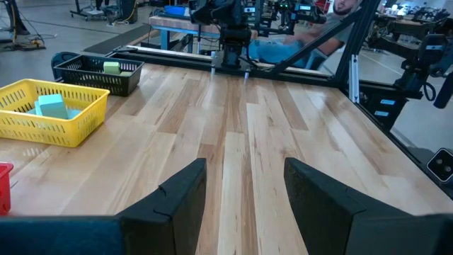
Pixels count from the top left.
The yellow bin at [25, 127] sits 368 mm from the gripper's fingertips.
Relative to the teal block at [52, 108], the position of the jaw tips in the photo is lower.
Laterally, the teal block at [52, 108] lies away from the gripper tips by 271 mm to the left.
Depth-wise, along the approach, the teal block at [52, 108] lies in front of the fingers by 229 mm.
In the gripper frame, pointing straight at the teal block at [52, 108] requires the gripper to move down.
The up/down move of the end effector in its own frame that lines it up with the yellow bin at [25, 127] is 52 mm down.
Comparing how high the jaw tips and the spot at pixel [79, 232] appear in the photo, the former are higher.
